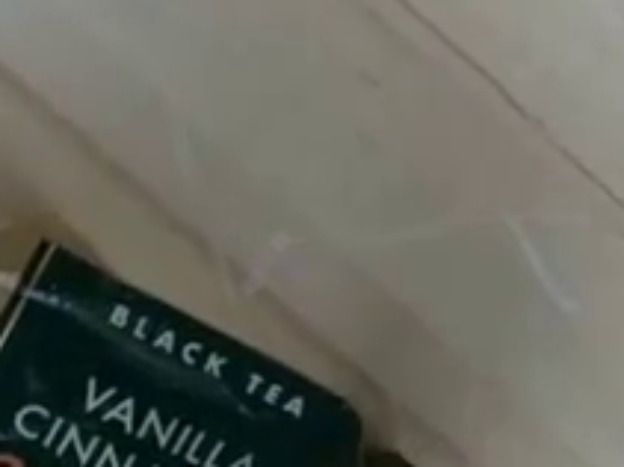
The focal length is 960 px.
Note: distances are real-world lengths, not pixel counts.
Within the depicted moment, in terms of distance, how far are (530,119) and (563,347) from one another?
2.4cm

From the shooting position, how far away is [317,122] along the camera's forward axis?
93 millimetres

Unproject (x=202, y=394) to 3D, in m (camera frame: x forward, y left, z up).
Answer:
(0.096, 0.011, -0.016)

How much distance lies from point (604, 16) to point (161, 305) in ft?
0.164

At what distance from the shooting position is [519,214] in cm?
9.7

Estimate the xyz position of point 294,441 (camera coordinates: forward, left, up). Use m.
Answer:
(0.099, 0.002, -0.022)

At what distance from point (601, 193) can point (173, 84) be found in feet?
0.141

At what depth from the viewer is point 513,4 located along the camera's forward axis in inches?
3.58

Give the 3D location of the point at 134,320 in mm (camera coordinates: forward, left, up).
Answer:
(95, 18, -9)

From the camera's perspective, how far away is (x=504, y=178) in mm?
96

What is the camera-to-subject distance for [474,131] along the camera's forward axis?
3.71 inches

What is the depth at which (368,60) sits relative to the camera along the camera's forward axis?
92 mm

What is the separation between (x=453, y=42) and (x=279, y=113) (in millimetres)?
17

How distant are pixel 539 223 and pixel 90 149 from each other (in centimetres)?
4.5

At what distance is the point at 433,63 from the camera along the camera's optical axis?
0.092 metres

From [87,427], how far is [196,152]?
1.16 inches

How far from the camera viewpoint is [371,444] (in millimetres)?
103

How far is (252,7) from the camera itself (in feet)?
0.296
